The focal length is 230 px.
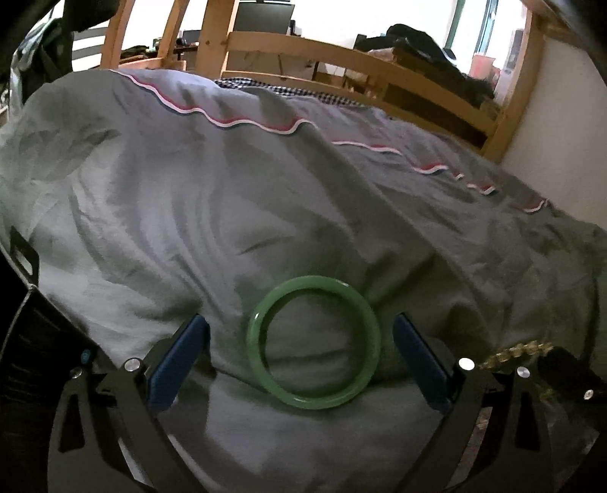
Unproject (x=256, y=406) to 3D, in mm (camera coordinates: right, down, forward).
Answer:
(-22, 73, 93)

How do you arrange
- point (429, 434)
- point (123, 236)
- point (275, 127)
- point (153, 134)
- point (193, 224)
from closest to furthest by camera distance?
point (429, 434) < point (123, 236) < point (193, 224) < point (153, 134) < point (275, 127)

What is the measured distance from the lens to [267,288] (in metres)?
0.125

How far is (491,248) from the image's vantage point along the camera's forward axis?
17.2 cm

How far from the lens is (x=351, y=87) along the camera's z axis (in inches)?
51.41

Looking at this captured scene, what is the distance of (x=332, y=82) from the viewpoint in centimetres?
138.7

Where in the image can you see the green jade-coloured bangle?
[313, 343]

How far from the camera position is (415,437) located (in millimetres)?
85

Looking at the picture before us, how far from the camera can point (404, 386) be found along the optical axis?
0.110 metres

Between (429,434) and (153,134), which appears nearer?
(429,434)

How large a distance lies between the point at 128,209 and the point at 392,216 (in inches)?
6.99

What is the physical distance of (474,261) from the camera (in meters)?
0.158

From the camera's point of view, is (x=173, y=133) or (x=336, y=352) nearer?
(x=336, y=352)

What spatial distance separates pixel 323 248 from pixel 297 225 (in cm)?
2.3

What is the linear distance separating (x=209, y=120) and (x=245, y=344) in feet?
0.809

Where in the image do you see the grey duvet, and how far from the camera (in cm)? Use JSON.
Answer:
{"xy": [266, 197], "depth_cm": 16.5}

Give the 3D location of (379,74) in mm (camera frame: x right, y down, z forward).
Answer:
(238, -543, 530)

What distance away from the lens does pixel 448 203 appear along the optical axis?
21.8 cm
